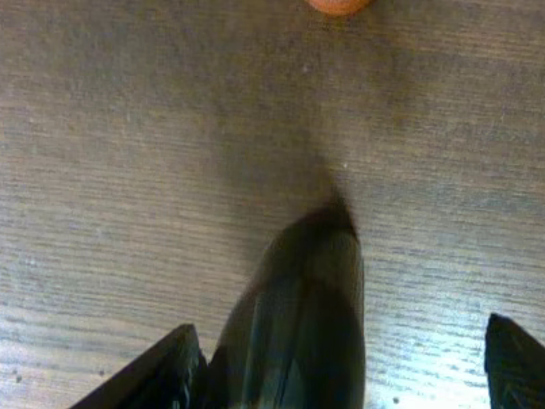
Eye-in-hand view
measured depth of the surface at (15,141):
6.4in
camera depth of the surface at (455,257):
5.7in
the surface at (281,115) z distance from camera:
5.6in
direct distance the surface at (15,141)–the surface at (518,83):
6.7in
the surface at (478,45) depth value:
4.9in
